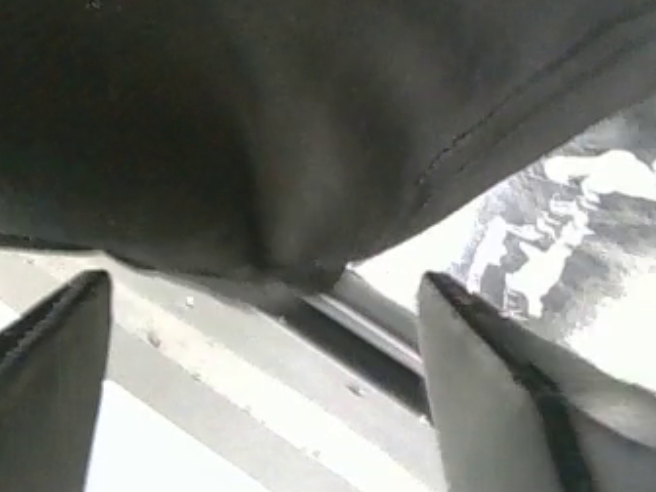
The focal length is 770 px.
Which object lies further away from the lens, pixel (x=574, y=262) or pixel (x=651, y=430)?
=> Pixel (x=574, y=262).
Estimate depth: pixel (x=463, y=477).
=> 0.12 m.
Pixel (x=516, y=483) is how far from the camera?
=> 0.10 m.
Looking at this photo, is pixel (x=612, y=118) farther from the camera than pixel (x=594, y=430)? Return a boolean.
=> True
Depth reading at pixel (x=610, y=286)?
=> 0.19 m.
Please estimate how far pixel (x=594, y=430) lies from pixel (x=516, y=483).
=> 0.02 m.
